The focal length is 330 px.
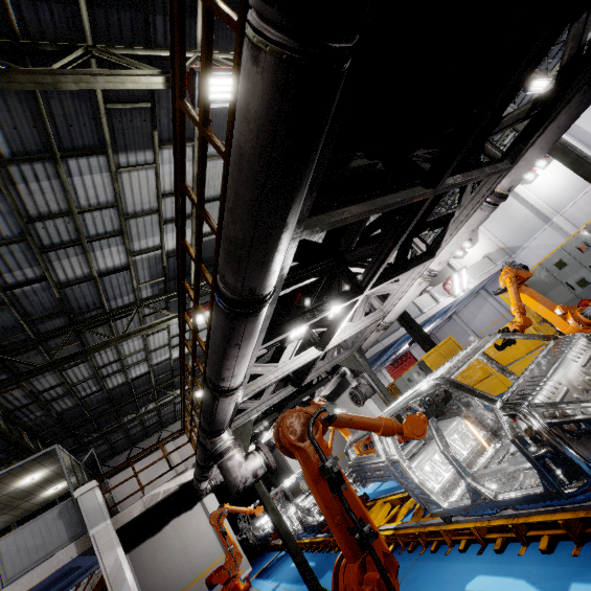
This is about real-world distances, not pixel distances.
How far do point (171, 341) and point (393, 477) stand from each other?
12163mm

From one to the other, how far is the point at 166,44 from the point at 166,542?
53.7 feet

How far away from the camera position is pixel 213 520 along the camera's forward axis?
975 centimetres

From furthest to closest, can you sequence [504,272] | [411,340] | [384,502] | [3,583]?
[411,340]
[3,583]
[384,502]
[504,272]

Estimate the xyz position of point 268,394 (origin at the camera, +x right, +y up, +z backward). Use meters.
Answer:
(-0.63, -2.37, -8.07)

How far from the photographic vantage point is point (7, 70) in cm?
462

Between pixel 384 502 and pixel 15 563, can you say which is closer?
pixel 384 502

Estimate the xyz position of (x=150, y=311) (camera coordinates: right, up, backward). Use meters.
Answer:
(-5.23, -0.56, -12.38)

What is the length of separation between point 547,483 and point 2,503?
55.6 feet

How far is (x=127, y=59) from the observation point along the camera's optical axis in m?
5.66

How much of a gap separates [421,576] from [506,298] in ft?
23.5

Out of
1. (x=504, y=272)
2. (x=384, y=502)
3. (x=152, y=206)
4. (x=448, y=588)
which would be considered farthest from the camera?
(x=152, y=206)

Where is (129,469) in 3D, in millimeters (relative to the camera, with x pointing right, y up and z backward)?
(-10357, -10868, -21642)

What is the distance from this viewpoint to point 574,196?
68.7ft

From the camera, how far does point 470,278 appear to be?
22394 millimetres

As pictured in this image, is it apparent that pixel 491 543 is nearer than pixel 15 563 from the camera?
Yes

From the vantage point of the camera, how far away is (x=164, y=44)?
246 inches

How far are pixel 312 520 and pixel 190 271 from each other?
334 inches

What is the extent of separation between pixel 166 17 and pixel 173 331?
433 inches

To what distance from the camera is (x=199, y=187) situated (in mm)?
3761

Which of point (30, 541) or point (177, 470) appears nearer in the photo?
point (30, 541)

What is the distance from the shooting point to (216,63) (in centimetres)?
664

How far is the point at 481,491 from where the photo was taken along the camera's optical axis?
3.50m
